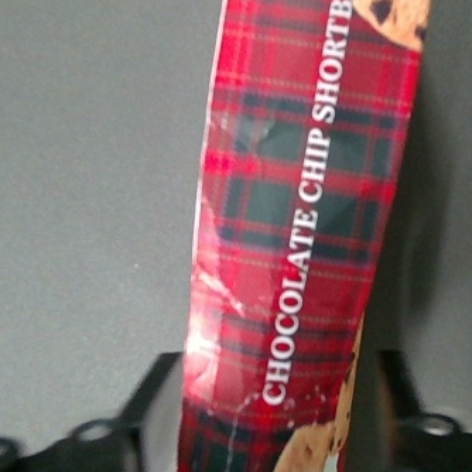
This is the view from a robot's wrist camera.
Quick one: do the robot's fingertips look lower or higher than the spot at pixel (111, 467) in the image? The robot's fingertips are higher in the image.
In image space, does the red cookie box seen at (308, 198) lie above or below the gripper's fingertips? The red cookie box seen at (308, 198) appears above the gripper's fingertips in the photo.
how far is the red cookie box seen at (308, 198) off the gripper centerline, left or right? 1.0 centimeters to the right, more or less.
